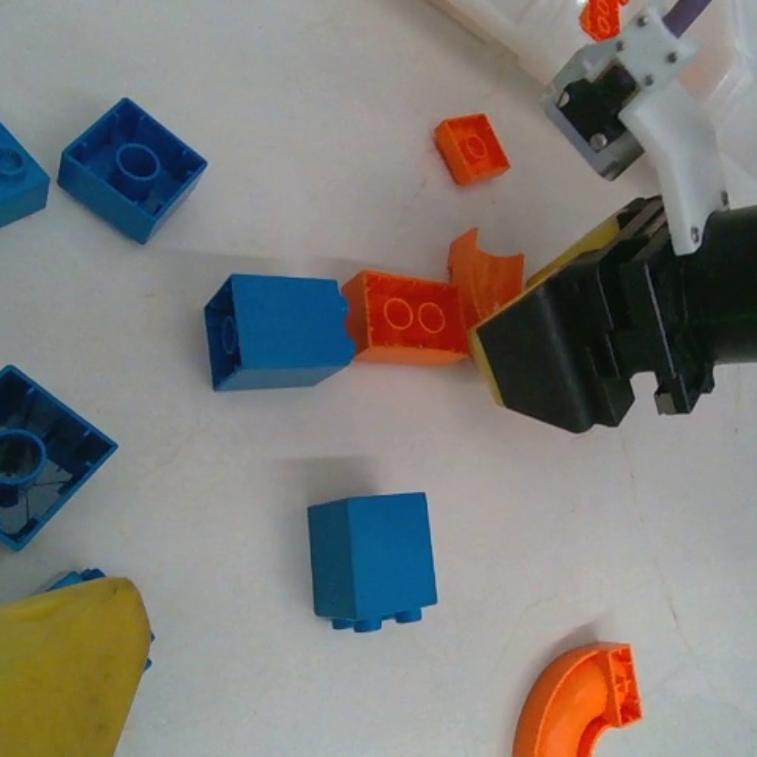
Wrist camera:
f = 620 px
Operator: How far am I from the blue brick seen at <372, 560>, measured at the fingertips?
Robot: Distance is 4.5in.
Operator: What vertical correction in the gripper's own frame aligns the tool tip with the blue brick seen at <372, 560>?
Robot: Go 2.7in down.
